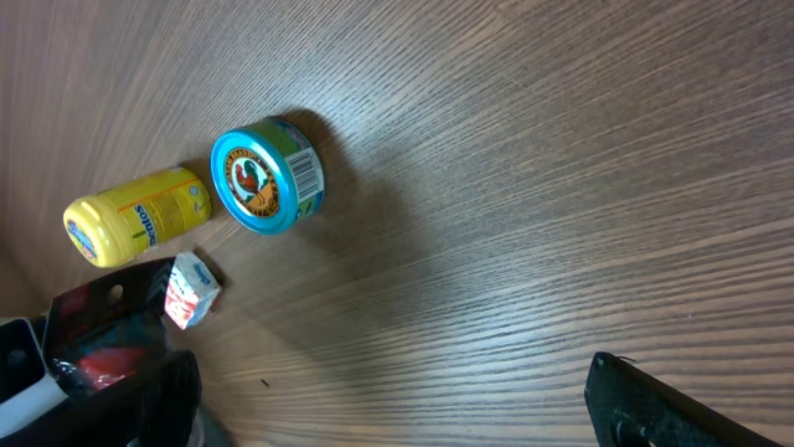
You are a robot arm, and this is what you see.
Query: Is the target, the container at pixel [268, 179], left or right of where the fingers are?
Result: left
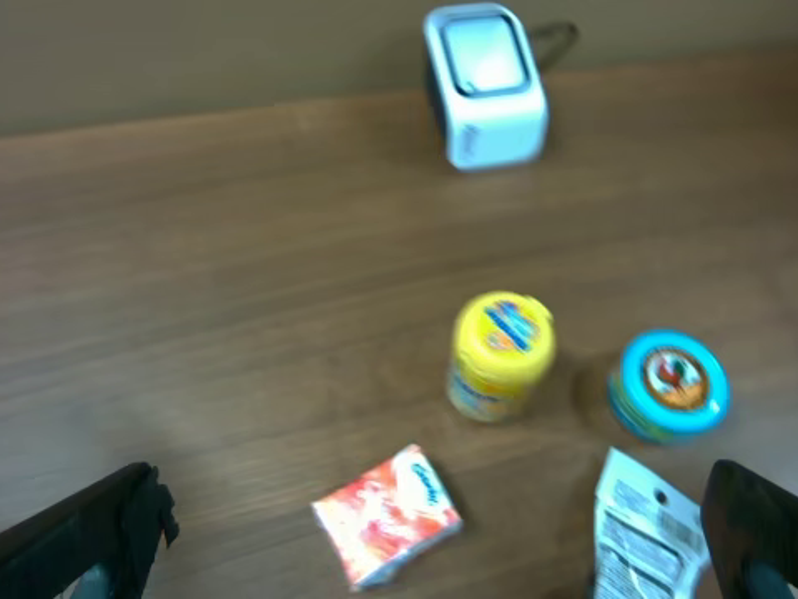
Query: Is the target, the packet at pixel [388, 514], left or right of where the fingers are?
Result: left
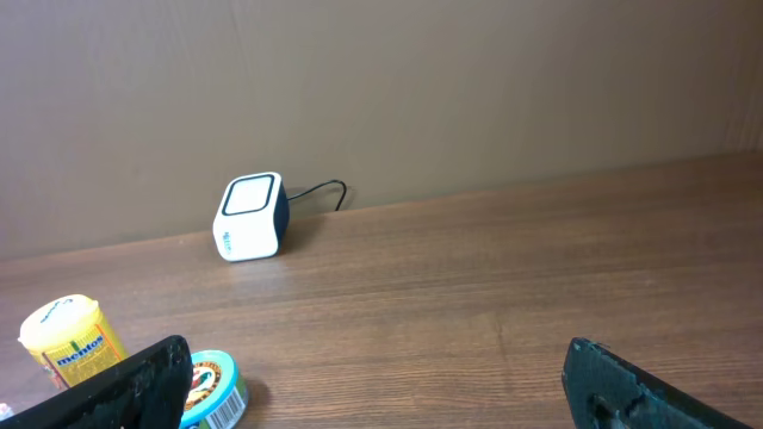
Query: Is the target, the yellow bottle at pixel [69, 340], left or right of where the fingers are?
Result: left
